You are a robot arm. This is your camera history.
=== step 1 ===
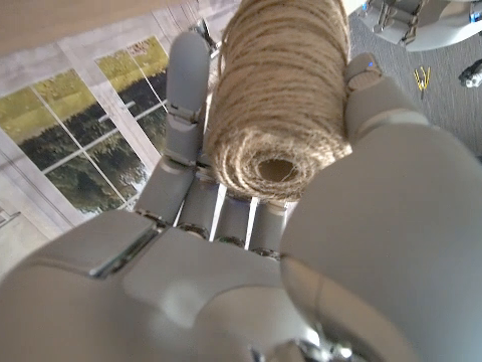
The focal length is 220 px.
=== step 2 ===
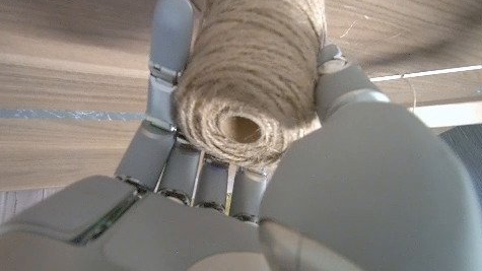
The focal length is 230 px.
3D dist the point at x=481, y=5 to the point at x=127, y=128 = 46.0 centimeters
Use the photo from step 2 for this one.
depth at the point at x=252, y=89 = 8.2 centimeters
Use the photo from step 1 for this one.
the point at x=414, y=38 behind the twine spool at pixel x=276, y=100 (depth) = 23.5 centimeters
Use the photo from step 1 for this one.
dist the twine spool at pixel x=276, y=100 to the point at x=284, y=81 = 0.8 centimeters
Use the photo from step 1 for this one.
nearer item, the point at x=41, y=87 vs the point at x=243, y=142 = The point at x=243, y=142
